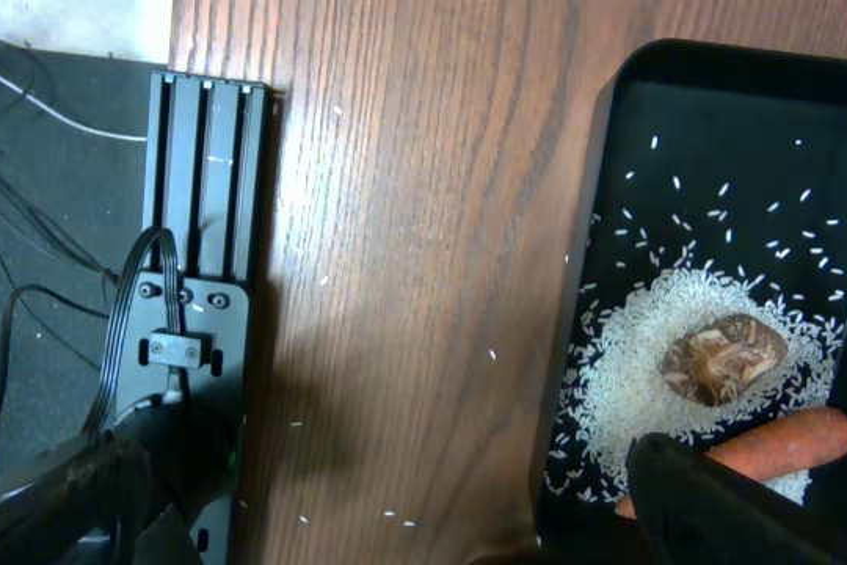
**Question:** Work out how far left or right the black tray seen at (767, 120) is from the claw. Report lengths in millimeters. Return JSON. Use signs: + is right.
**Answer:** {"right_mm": 204}

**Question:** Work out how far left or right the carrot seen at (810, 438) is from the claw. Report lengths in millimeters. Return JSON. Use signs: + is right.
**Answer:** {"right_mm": 232}

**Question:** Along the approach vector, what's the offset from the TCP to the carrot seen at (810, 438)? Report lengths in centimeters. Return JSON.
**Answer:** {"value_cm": 14.2}

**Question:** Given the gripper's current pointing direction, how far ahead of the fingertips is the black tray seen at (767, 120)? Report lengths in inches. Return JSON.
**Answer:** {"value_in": 8.4}

